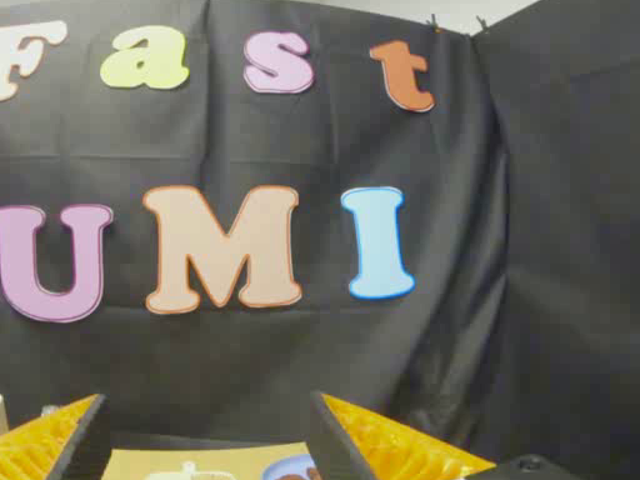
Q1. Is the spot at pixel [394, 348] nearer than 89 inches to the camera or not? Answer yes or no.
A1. yes

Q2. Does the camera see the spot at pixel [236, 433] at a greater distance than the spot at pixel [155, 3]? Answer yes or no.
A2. no

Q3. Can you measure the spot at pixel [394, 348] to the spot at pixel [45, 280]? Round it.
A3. 32 inches

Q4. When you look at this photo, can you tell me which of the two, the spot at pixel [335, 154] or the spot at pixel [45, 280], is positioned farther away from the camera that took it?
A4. the spot at pixel [335, 154]

